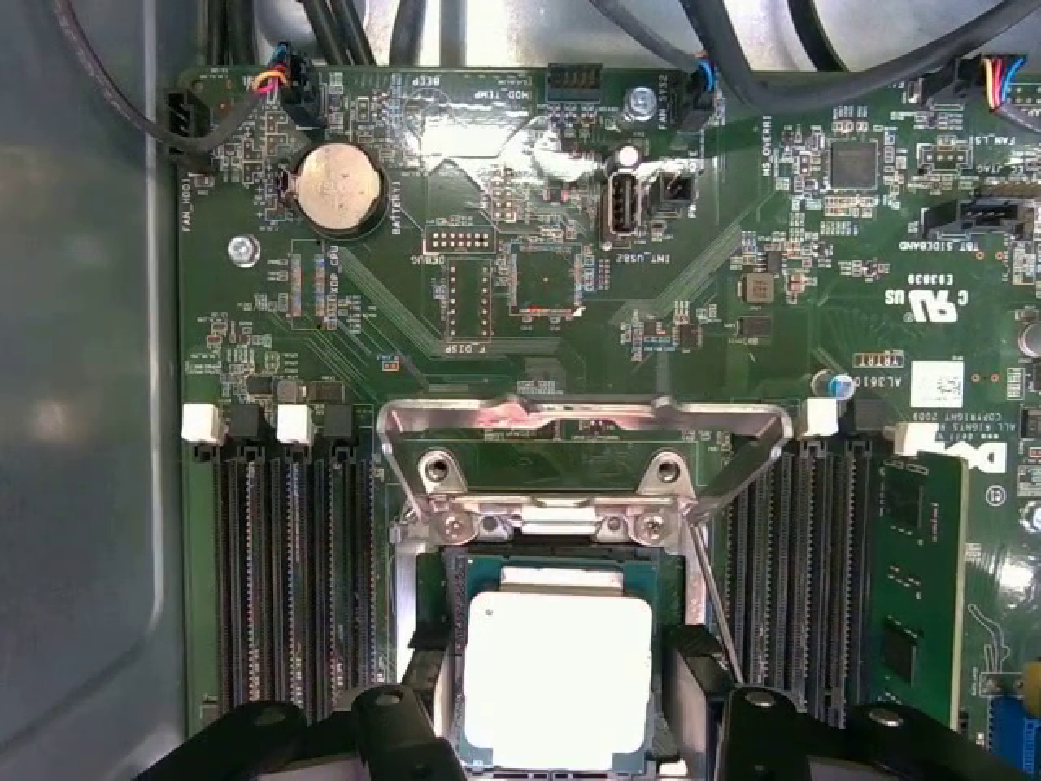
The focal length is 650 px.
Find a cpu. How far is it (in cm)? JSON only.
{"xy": [558, 677], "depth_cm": 14.6}
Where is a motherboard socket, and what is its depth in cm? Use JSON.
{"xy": [457, 589], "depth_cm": 15.4}
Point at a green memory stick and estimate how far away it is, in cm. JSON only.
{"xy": [911, 586], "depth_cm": 14.0}
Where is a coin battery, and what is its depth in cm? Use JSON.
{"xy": [335, 184], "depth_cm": 15.0}
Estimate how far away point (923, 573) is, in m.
0.137
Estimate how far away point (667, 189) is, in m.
0.152
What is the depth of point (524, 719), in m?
0.148
